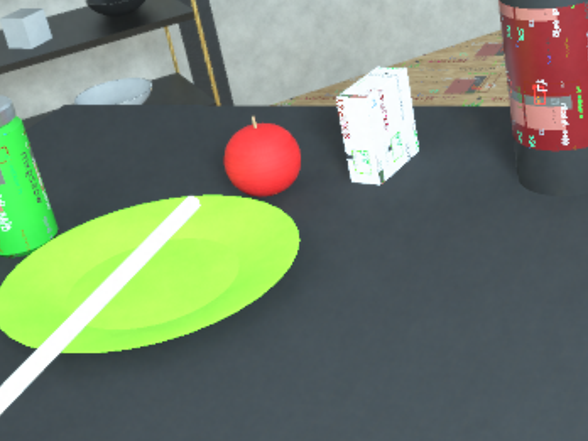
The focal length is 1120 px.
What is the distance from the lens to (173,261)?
2.973 ft

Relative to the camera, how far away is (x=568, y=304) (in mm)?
744

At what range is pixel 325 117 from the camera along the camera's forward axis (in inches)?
44.53

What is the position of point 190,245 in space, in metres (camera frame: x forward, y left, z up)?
(0.924, 0.084, -0.021)

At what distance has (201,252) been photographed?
0.910 m

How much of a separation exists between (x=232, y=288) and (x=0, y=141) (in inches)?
9.27

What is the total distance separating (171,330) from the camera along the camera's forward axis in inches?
31.14

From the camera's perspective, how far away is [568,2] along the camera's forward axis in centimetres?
81.1

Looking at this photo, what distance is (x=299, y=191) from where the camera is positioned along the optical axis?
98.6 centimetres

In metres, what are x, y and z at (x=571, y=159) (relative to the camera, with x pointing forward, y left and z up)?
(0.868, -0.218, 0.048)

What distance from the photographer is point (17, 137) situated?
94.2 centimetres
